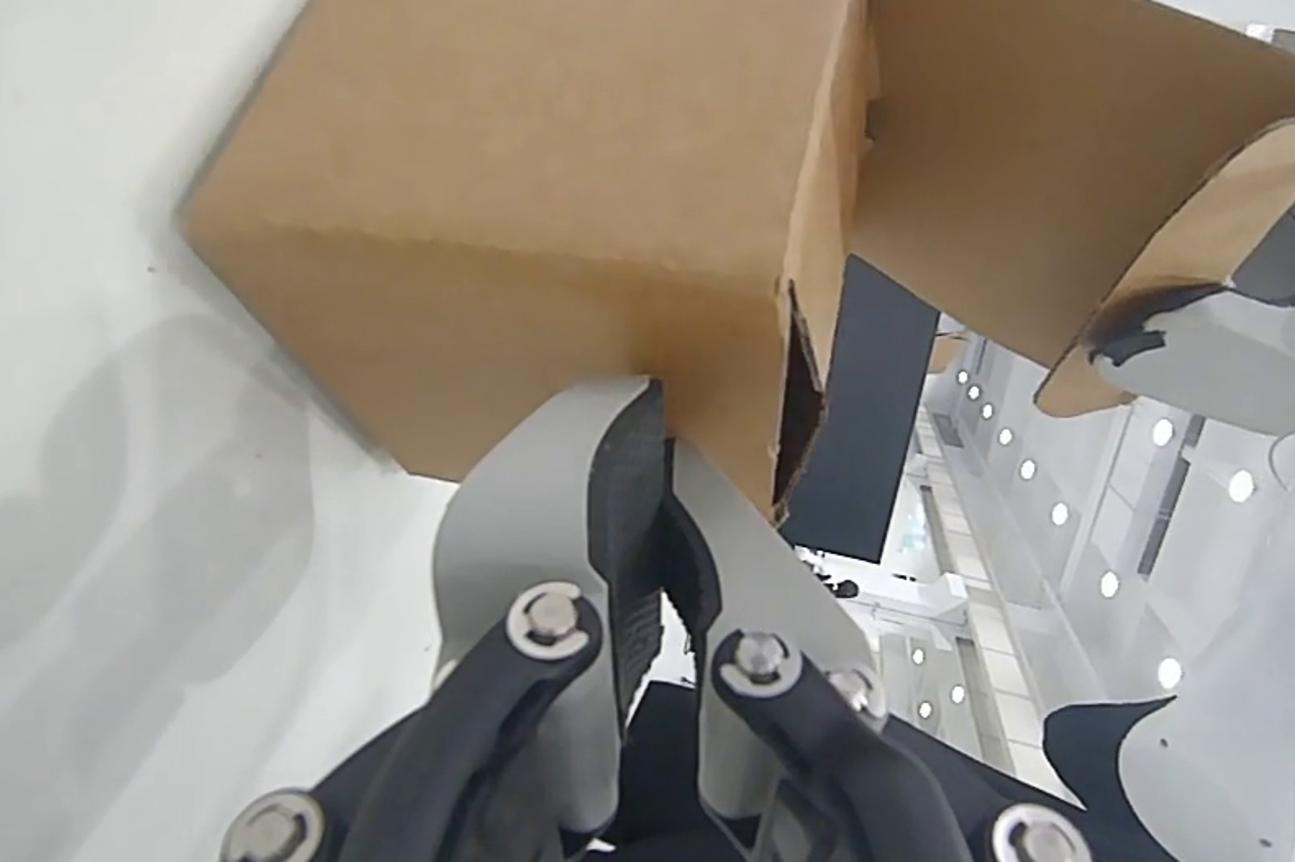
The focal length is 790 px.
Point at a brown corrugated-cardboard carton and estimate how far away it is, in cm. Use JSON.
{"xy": [551, 138], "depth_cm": 10.6}
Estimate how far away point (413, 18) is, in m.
0.12
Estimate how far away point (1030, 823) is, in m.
0.07
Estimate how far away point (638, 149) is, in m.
0.10
